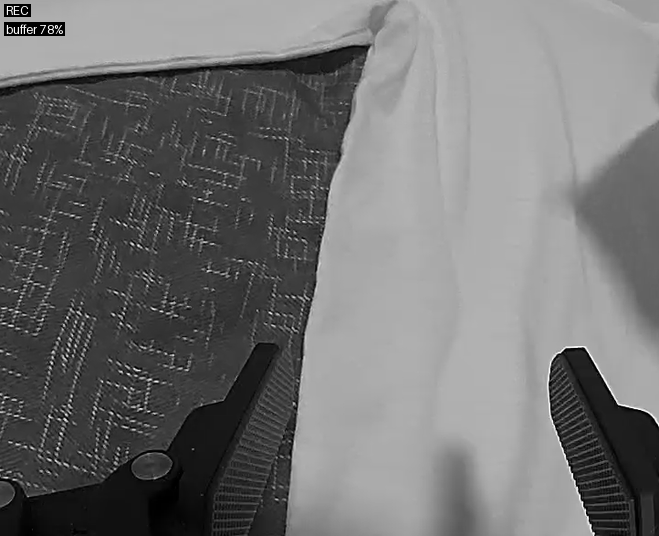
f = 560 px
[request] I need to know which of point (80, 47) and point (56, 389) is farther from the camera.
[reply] Point (80, 47).
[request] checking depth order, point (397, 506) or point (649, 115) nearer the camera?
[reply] Point (397, 506).
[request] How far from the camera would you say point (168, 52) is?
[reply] 21.5 cm.
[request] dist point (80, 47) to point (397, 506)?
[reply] 20.5 cm.
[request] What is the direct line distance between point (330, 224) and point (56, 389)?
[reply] 11.1 cm.
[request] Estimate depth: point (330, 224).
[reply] 20.5 cm.
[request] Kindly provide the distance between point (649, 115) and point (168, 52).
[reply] 27.9 cm.
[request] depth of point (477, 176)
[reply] 23.3 cm.
